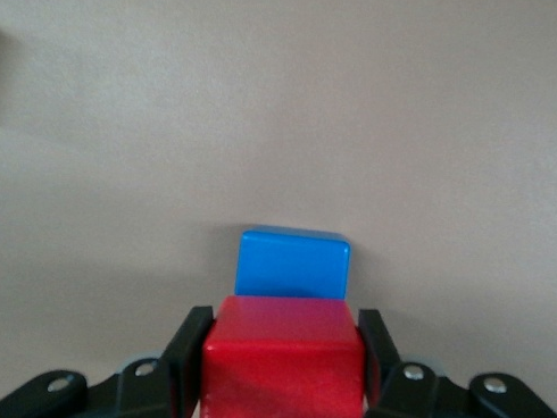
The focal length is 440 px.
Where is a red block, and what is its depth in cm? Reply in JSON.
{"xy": [282, 358], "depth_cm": 13.3}
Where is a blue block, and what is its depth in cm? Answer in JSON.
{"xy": [282, 261], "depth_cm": 19.8}
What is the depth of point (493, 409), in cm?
9.8
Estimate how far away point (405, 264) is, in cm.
24.4
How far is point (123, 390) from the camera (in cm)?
10.8
